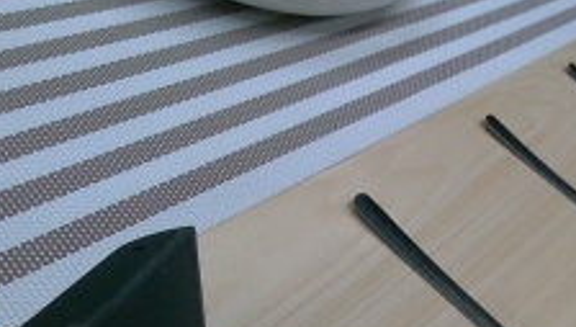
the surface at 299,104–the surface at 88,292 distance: 19cm
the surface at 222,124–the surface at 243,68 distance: 4cm
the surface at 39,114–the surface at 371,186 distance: 13cm
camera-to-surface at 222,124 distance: 24cm
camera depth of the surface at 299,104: 26cm
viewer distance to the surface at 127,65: 26cm
